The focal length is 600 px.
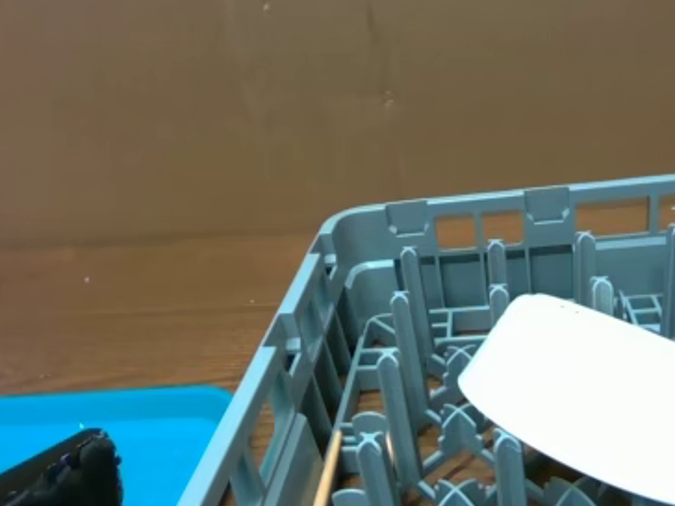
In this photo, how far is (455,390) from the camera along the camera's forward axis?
36.0 cm

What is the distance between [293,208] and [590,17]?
1.161 feet

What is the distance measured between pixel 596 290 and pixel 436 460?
123mm

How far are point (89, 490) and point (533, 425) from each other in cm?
16.0

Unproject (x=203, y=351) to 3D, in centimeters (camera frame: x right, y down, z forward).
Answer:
(-10.5, 7.8, 49.2)

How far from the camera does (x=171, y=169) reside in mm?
688

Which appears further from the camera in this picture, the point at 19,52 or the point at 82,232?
the point at 82,232

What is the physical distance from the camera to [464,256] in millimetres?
419

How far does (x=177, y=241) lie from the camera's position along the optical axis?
0.72 m

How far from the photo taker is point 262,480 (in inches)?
10.19

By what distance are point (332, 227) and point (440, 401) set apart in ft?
0.43

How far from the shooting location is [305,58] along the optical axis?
1.941 feet

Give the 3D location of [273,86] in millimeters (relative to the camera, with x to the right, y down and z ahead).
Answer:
(-63, -168, 613)

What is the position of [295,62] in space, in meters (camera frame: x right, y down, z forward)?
(-0.040, -0.188, 0.596)

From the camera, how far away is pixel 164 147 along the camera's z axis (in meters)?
0.68

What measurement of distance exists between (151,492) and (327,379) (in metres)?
0.12

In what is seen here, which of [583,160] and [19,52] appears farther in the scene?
[19,52]

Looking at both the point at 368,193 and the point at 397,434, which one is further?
the point at 368,193

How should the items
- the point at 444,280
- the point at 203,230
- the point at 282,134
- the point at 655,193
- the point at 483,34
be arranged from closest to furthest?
the point at 655,193 → the point at 444,280 → the point at 483,34 → the point at 282,134 → the point at 203,230

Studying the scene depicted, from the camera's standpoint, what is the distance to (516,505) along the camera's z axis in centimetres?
22.6

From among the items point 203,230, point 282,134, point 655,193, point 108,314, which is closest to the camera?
point 655,193

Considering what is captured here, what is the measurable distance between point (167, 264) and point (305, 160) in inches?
7.32

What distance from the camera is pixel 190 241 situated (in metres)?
0.71
